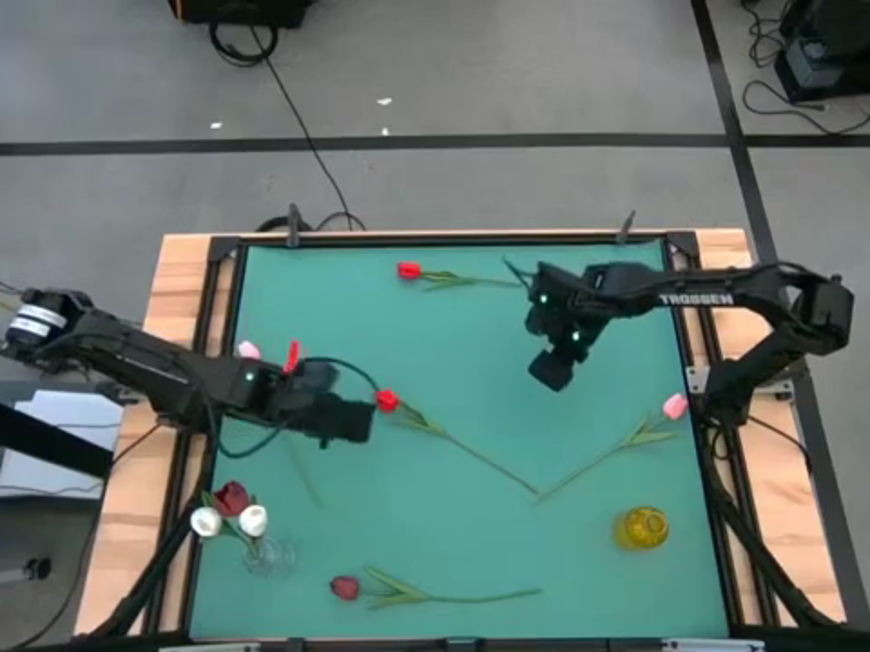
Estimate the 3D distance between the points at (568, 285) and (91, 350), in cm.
62.4
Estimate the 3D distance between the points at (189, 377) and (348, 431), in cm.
23.8
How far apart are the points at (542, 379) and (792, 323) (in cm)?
34.8
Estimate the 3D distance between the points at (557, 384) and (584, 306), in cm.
13.4
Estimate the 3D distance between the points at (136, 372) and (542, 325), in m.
0.605
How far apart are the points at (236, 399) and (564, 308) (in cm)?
48.1
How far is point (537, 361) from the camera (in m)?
0.894
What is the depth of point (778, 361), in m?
0.787
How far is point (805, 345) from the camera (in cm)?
69.5
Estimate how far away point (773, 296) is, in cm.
67.8
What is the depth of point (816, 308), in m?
0.686
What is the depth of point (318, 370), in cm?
88.0
